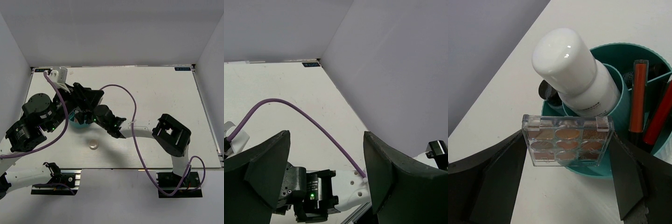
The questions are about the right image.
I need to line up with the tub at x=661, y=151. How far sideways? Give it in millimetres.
right: 77mm
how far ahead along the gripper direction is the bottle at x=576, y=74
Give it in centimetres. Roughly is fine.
1cm
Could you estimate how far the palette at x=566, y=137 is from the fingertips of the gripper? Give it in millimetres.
19mm
